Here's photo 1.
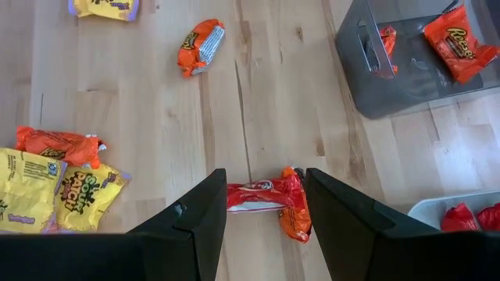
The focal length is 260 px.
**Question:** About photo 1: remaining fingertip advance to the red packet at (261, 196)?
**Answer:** 11.2 cm

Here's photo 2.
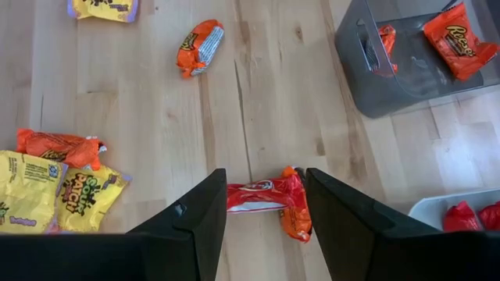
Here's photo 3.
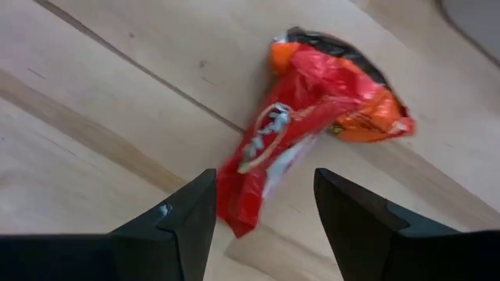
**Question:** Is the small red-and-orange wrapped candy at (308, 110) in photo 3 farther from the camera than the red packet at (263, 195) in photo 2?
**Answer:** no

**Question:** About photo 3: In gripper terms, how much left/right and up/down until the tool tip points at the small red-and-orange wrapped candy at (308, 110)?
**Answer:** 1.4 cm right, 3.0 cm up

